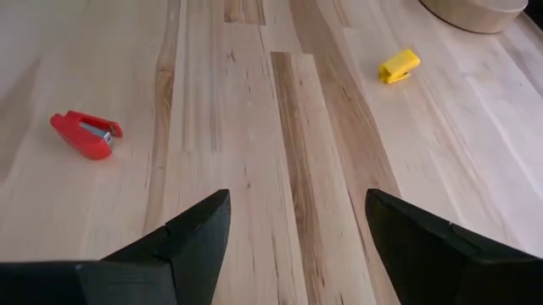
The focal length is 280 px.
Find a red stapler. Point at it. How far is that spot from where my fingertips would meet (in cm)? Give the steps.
Where the fingertips would meet: at (304, 199), depth: about 10.9 cm
Red stapler: at (85, 134), depth: about 17.8 cm
Ahead = object depth - fingertip depth = 17.8 - 10.9 = 6.9 cm
Right of the fingertips: about -13.6 cm
Down from the fingertips: about -3.1 cm
Total distance = sqrt(ahead^2 + right^2 + down^2) = sqrt(6.9^2 + (-13.6)^2 + (-3.1)^2) = 15.6 cm
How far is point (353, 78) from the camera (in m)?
0.28
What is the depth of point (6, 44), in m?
0.22
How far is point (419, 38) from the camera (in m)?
0.33
